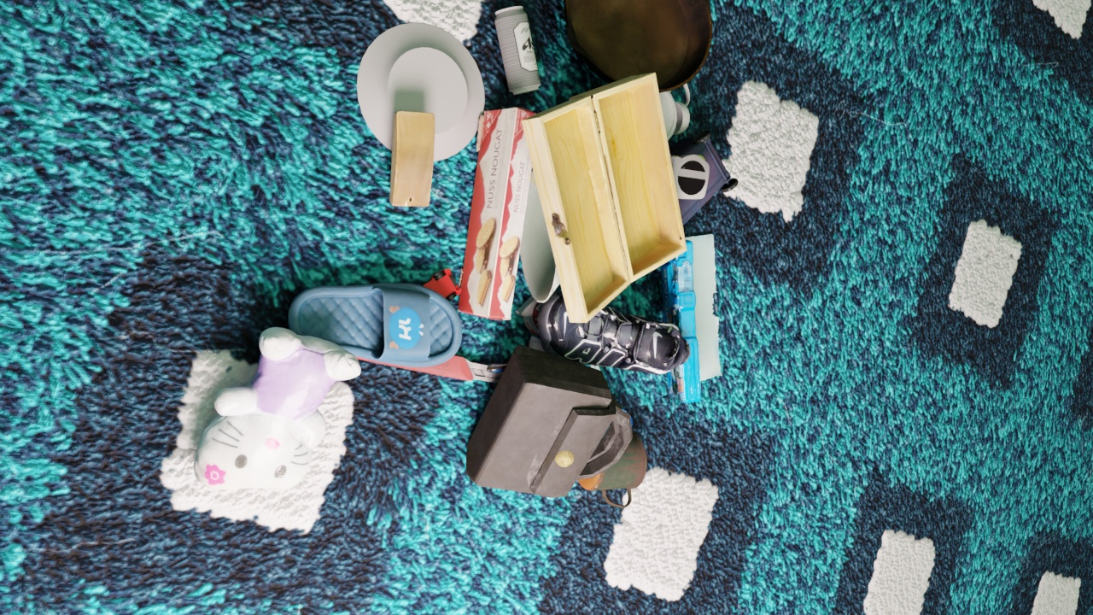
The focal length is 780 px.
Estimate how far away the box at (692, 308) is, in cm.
122.9
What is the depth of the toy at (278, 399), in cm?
89.6
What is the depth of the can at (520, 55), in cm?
104.1
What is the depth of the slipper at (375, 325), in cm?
95.4
